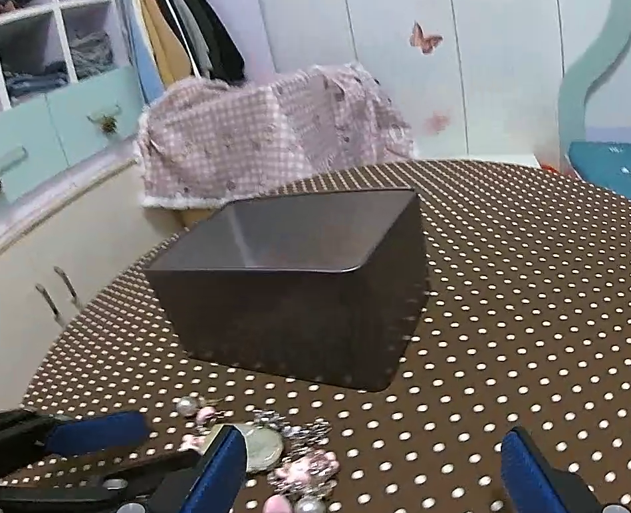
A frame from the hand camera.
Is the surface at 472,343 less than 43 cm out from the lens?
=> yes
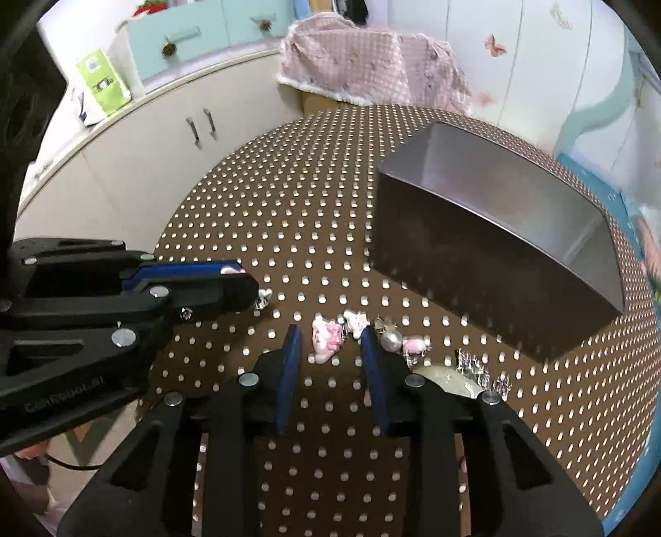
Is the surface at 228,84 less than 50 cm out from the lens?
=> no
